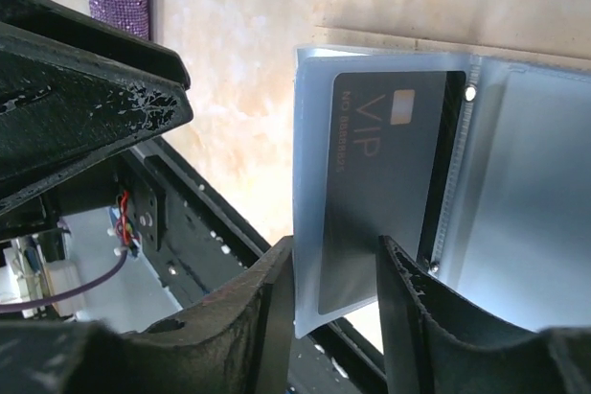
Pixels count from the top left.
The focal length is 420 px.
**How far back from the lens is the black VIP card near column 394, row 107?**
5.2in

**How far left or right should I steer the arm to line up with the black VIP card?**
0.7in to the right

